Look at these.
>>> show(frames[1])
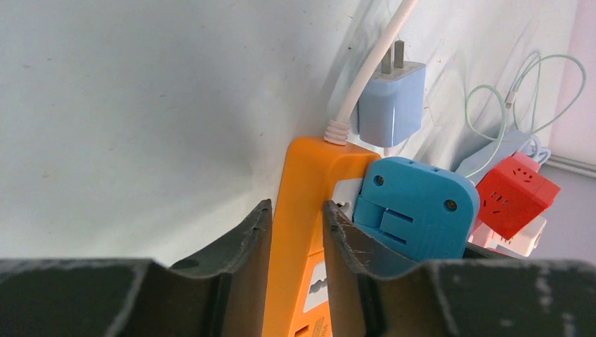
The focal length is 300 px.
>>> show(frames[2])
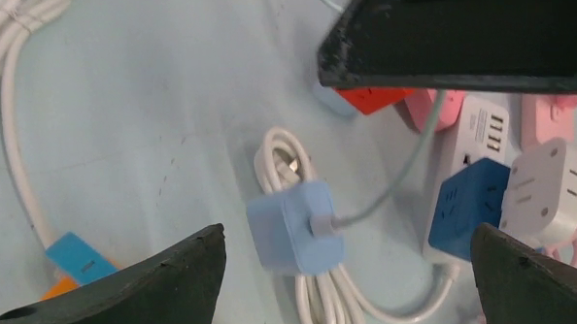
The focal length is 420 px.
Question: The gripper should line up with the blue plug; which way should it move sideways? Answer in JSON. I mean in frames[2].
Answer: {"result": "right"}

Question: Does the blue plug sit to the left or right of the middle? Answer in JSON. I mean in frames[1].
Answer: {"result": "right"}

